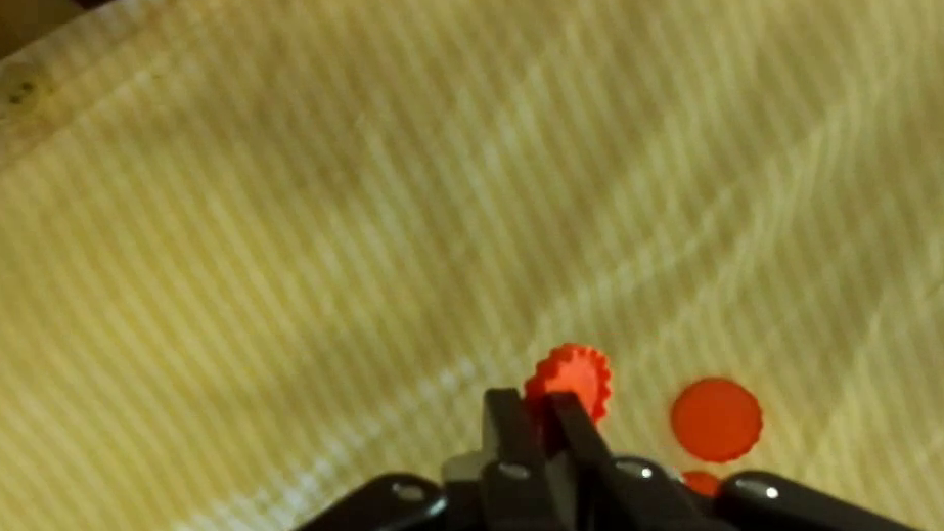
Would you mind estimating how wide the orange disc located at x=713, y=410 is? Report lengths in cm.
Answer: 3.4 centimeters.
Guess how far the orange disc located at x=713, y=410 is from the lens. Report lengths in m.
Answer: 0.278 meters.
